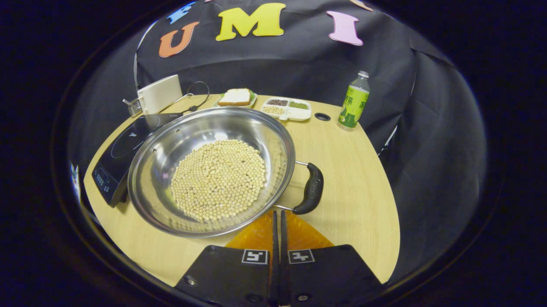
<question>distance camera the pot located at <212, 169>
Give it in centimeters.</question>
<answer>22.5</answer>
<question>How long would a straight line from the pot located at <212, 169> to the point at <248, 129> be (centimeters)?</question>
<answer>11.2</answer>
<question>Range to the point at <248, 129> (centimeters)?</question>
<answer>27.1</answer>
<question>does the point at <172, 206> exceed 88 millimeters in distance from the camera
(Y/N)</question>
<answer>Y</answer>
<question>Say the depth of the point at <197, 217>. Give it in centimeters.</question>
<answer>15.8</answer>
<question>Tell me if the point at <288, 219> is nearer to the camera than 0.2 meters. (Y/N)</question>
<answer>Y</answer>
